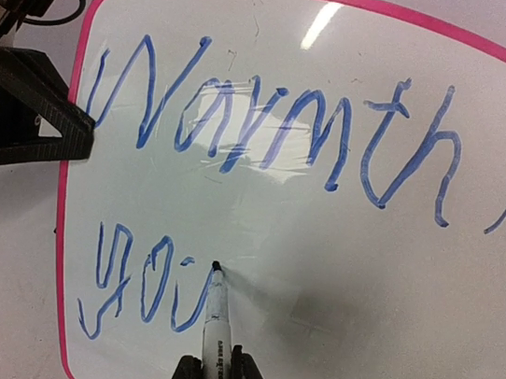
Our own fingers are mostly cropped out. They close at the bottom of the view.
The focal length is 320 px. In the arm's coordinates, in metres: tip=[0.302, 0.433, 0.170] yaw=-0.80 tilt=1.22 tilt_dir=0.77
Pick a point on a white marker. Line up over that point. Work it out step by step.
White marker: at (215, 318)
Going straight down, the gripper lands at: (220, 368)
Offset right in the picture ≈ -0.002 m
Offset up in the picture ≈ 0.020 m
Picture right, in the arm's axes = (cos(yaw), sin(yaw)) = (cos(-0.80), sin(-0.80)) = (0.697, -0.717)
Picture up, in the arm's axes = (-sin(yaw), cos(yaw)) = (0.717, 0.697)
Move = offset right × picture right + offset up × picture up = -0.002 × (0.697, -0.717) + 0.020 × (0.717, 0.697) = (0.013, 0.015) m
Goal = tip + move = (0.302, 0.433) + (0.013, 0.015) = (0.315, 0.448) m
Length of the move = √(0.013² + 0.015²) = 0.01985 m
Lined up before the move (within 0.02 m)? 0.01985 < 0.02, so yes
